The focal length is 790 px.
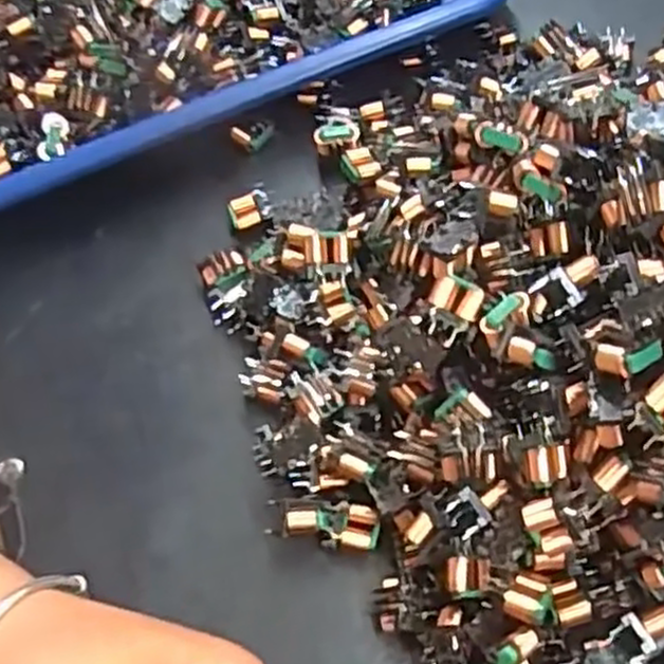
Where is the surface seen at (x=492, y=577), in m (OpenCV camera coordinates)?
(0.058, 0.087, 0.277)

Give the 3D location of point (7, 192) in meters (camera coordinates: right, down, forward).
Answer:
(-0.140, -0.063, 0.392)

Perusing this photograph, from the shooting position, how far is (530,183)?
0.28 meters

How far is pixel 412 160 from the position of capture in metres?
0.34

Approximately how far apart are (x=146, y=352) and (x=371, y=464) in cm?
12.5

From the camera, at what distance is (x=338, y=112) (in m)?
0.41

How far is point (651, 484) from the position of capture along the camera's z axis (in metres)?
0.24

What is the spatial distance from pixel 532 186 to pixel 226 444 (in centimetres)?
16.8

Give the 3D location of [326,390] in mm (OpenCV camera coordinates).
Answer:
(0, 24, 330)

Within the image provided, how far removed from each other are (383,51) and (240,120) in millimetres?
79

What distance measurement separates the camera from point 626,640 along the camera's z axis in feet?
0.86

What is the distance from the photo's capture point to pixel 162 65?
16.15 inches

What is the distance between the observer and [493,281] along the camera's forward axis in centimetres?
29.3

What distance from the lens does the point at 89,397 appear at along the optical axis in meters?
0.37

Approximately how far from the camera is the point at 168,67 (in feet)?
1.35

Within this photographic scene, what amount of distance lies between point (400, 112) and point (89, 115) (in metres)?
0.15
